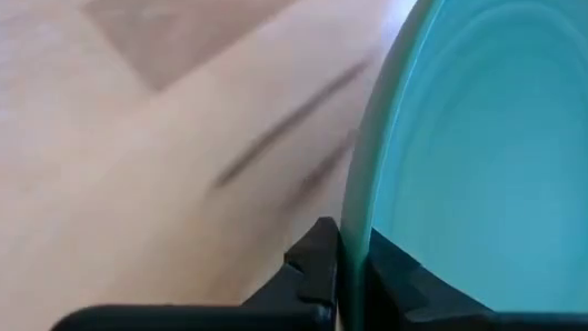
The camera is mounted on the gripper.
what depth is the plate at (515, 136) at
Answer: Around 145 millimetres.
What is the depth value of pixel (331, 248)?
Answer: Around 81 millimetres.
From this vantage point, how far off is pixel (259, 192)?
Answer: Around 164 millimetres.
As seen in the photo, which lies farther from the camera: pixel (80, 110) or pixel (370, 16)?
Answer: Pixel (370, 16).
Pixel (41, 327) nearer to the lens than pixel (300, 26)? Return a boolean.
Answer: True
